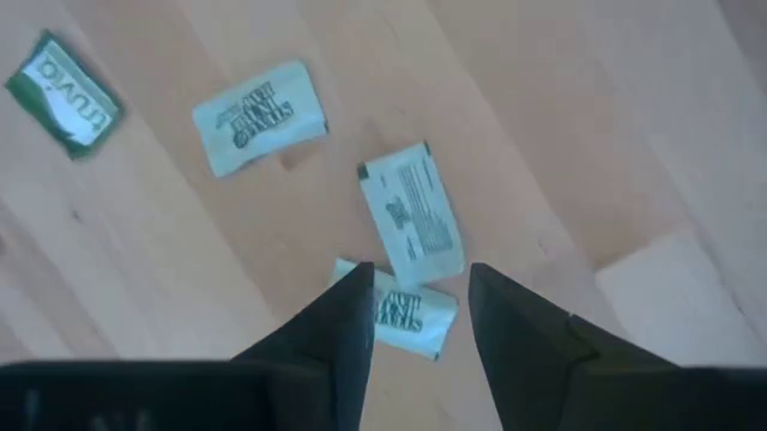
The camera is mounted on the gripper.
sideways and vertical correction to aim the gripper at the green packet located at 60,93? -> left by 17.2 cm; up by 4.4 cm
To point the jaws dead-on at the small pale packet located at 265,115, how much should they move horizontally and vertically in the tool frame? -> left by 6.6 cm; up by 3.5 cm
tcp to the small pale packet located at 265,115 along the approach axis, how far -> about 8.5 cm
